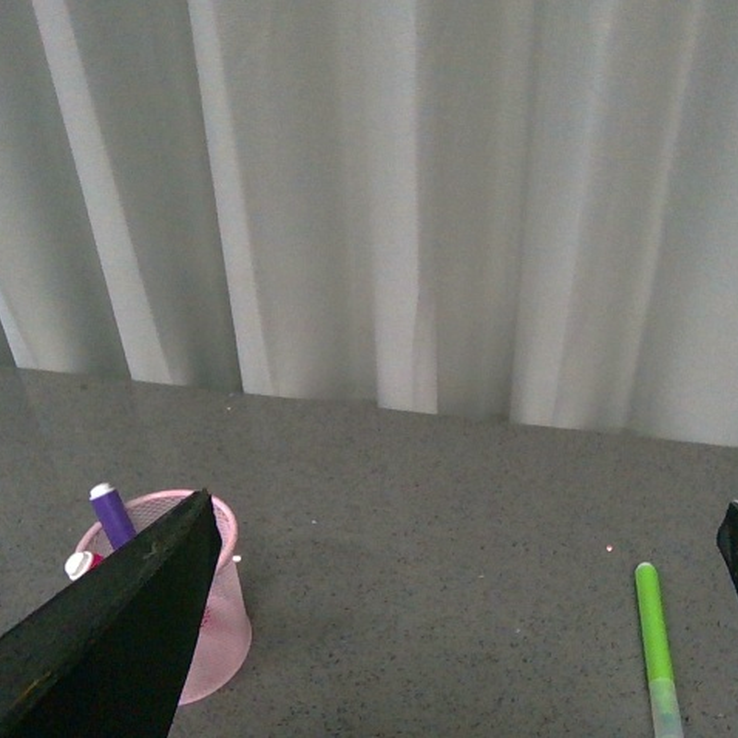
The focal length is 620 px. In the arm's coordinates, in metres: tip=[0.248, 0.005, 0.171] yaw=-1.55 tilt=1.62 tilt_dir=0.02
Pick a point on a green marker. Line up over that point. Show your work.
Green marker: pixel (656, 644)
Spot straight below the gripper: below the image
Offset right in the image ≈ 0.143 m
Offset up in the image ≈ 0.189 m
Image right, in the arm's axes = (cos(yaw), sin(yaw)) = (cos(-1.55), sin(-1.55)) = (0.021, -1.000)
Image up, in the arm's axes = (-sin(yaw), cos(yaw)) = (1.000, 0.021)
Move = offset right × image right + offset up × image up = 0.143 × (0.021, -1.000) + 0.189 × (1.000, 0.021) = (0.192, -0.139) m
New position = tip + move = (0.248, 0.005) + (0.192, -0.139) = (0.440, -0.134) m
Length of the move = √(0.192² + (-0.139)²) = 0.237 m
Lined up before moving (within 0.02 m)? 0.237 ≥ 0.02, so no
